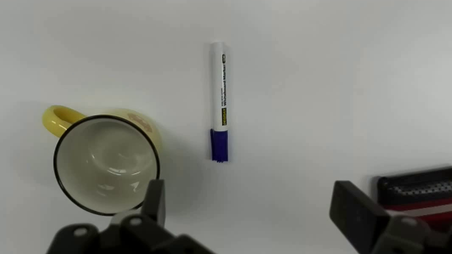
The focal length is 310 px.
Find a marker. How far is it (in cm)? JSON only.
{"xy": [219, 131], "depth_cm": 34.9}
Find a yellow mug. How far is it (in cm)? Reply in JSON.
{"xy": [109, 142], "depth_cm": 35.5}
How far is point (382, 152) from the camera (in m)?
0.375
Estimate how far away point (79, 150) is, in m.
0.320
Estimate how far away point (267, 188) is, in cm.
38.6
